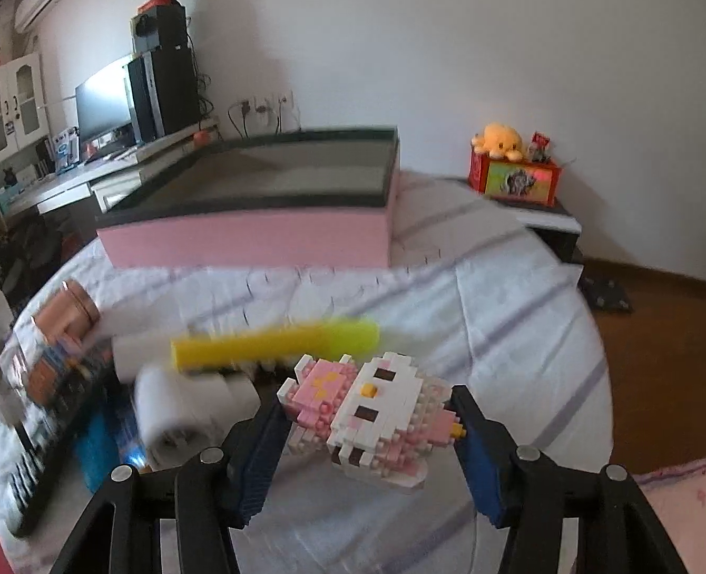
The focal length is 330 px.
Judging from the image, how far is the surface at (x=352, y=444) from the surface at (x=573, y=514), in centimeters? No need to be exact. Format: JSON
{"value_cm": 6}
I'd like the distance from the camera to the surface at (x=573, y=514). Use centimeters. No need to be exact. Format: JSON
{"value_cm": 5}
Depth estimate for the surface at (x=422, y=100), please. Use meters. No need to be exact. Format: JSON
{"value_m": 1.10}
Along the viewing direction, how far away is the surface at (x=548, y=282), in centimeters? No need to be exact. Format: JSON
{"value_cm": 20}
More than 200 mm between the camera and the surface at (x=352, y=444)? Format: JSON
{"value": false}
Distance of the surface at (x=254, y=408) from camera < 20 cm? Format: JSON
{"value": true}
